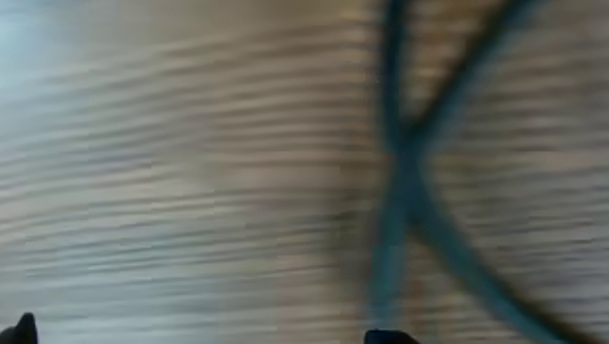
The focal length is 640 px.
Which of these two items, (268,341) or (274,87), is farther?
(268,341)

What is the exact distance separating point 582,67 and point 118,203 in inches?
3.72

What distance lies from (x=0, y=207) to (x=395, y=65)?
93 mm

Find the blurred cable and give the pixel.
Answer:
(407,152)

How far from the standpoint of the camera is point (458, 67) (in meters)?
0.121

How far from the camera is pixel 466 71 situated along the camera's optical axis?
12.1 centimetres

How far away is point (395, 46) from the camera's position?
0.120 meters

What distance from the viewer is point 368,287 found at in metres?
0.138

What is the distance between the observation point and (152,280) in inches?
5.63

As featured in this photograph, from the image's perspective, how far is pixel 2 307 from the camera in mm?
150

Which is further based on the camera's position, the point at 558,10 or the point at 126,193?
the point at 126,193

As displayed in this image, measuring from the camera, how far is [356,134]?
0.127 m

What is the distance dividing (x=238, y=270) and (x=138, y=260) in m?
0.023

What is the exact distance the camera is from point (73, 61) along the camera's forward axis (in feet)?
0.414

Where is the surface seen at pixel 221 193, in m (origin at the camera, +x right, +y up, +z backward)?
(-0.018, -0.004, -0.134)

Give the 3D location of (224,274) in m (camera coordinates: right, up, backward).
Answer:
(-0.018, -0.022, -0.141)

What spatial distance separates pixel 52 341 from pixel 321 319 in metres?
0.067

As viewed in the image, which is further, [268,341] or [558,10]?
[268,341]
